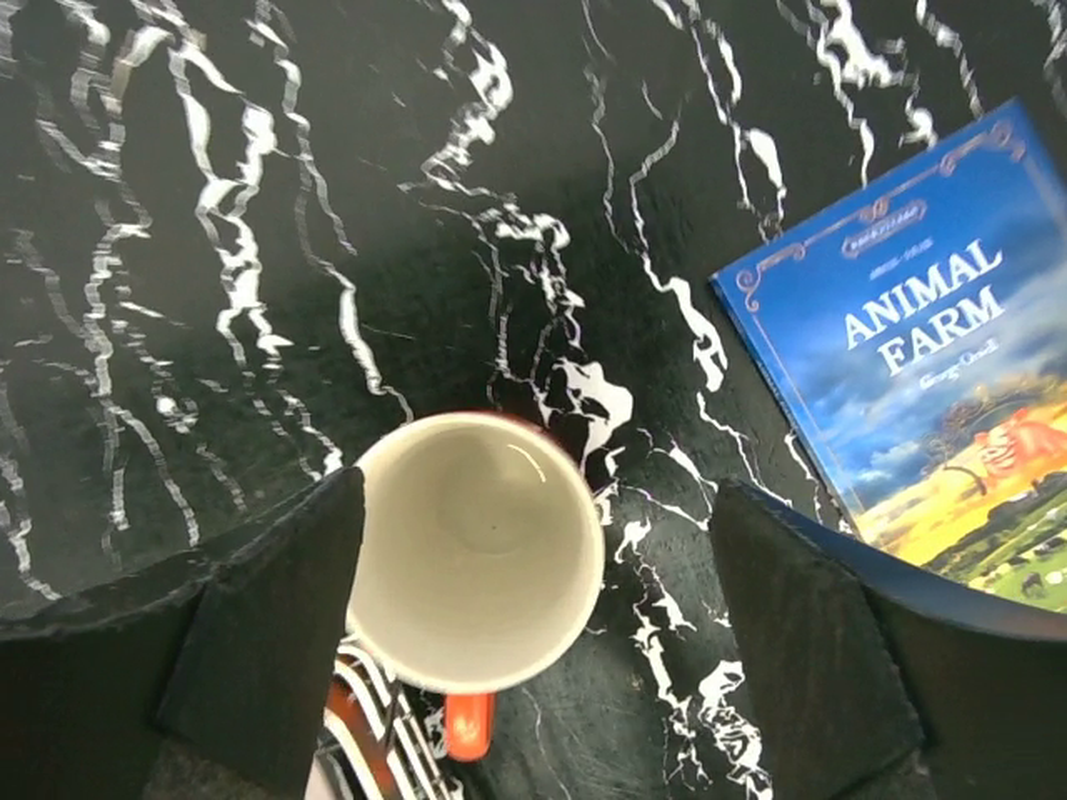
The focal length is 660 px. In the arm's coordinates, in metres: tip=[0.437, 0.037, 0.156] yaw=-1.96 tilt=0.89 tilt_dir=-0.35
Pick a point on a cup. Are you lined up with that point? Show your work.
Cup: at (479, 574)
Spot straight below the gripper: (550, 455)
Gap right in the picture ≈ -0.029 m
Gap up in the picture ≈ -0.048 m
Picture right, in the arm's axes = (cos(yaw), sin(yaw)) = (cos(-1.96), sin(-1.96)) = (-0.379, -0.925)
Picture up, in the arm's axes = (-sin(yaw), cos(yaw)) = (0.925, -0.379)
Move = gap right × picture right + gap up × picture up = -0.029 × (-0.379, -0.925) + (-0.048) × (0.925, -0.379) = (-0.033, 0.045) m
Target = tip + move = (0.437, 0.037) + (-0.033, 0.045) = (0.404, 0.082) m
Length of the move = √((-0.033)² + 0.045²) = 0.056 m
Lined up (within 0.02 m)? 0.056 ≥ 0.02, so no
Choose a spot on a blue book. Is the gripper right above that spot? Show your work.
Blue book: at (902, 320)
Spot straight below the gripper: (550, 455)
Gap right in the picture ≈ 0.150 m
Gap up in the picture ≈ 0.057 m
Picture right, in the arm's axes = (cos(yaw), sin(yaw)) = (cos(-1.96), sin(-1.96)) = (-0.379, -0.925)
Picture up, in the arm's axes = (-sin(yaw), cos(yaw)) = (0.925, -0.379)
Move = gap right × picture right + gap up × picture up = 0.150 × (-0.379, -0.925) + 0.057 × (0.925, -0.379) = (-0.004, -0.160) m
Target = tip + move = (0.437, 0.037) + (-0.004, -0.160) = (0.433, -0.123) m
Length of the move = √((-0.004)² + (-0.160)²) = 0.160 m
Lined up (within 0.02 m)? 0.160 ≥ 0.02, so no
